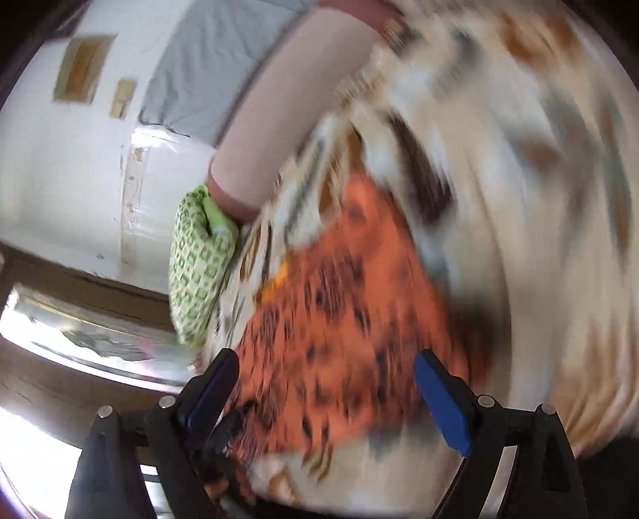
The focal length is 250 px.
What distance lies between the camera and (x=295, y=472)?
0.245 m

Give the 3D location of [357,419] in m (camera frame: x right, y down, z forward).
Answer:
(0.030, 0.123, 0.192)

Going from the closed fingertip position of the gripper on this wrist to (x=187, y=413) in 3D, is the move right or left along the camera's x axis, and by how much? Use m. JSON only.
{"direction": "left", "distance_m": 0.046}

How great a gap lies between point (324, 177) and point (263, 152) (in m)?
0.332

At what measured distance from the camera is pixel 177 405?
2.62 inches

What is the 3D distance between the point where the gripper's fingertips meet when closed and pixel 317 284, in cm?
16.2

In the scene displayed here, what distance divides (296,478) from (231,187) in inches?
29.50

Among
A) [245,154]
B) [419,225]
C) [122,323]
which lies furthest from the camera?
[122,323]

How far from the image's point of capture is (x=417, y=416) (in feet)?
0.512

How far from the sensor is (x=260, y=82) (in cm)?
51.9

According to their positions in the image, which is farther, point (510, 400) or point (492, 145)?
point (492, 145)

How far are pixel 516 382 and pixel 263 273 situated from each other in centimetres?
48.1

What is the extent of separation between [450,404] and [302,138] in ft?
2.215

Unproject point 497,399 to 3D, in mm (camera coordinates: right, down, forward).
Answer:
(111, 76, 114)

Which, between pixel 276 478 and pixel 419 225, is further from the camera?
pixel 276 478

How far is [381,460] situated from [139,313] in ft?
4.865

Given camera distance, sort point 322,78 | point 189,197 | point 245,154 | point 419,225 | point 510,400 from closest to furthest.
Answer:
point 510,400 → point 419,225 → point 322,78 → point 245,154 → point 189,197

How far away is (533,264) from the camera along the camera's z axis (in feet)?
0.375

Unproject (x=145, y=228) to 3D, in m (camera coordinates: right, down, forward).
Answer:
(-0.921, -0.268, 1.014)

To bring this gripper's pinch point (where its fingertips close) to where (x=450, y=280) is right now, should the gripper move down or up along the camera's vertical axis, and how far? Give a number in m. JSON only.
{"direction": "up", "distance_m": 0.036}

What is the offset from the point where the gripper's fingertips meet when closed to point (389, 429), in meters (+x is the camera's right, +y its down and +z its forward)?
(0.053, 0.087, 0.043)

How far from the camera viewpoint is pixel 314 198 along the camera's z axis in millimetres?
410

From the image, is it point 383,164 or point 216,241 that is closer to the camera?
point 383,164

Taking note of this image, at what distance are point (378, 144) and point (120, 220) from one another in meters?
1.298

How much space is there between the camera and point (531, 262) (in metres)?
0.115

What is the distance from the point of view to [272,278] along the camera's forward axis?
451mm

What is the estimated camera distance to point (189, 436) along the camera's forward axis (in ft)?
0.199
